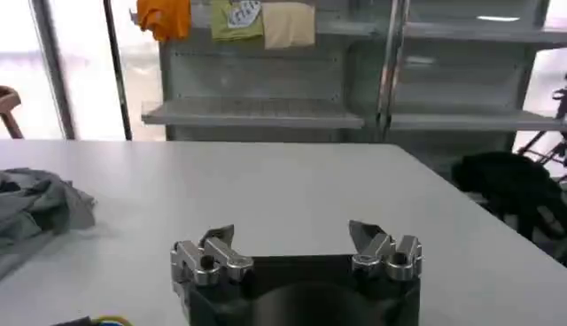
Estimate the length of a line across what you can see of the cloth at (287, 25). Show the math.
True size ≈ 18.6 cm
Opposite edges: (264, 25), (314, 25)
Size in the image = 314 − 264 = 50 px
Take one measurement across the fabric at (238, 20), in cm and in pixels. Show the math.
True size ≈ 18.6 cm
Opposite edges: (210, 20), (261, 20)
Size in the image = 261 − 210 = 51 px
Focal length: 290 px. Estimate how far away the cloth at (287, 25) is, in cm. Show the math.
Distance from the camera = focal length × true size / size in the image = 290 × 18.6 / 50 = 107.9 cm
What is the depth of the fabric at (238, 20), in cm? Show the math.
Distance from the camera = focal length × true size / size in the image = 290 × 18.6 / 51 = 105.8 cm
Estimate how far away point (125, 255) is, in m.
0.303
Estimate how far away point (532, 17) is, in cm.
149.9
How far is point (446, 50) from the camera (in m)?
1.507
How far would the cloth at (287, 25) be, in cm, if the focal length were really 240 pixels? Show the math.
Distance from the camera = focal length × true size / size in the image = 240 × 18.6 / 50 = 89.3 cm
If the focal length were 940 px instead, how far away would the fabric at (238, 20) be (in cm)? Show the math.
Distance from the camera = focal length × true size / size in the image = 940 × 18.6 / 51 = 342.8 cm
